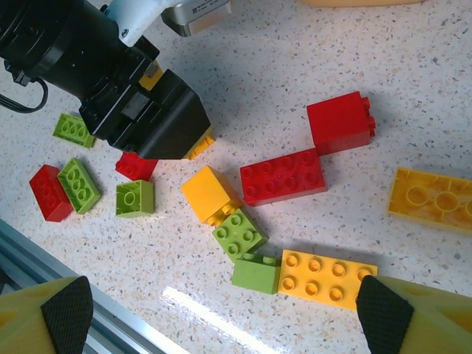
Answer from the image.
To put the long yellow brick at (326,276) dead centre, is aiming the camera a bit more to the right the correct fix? yes
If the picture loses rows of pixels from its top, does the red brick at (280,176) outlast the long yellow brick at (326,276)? no
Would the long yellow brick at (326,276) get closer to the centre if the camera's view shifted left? no
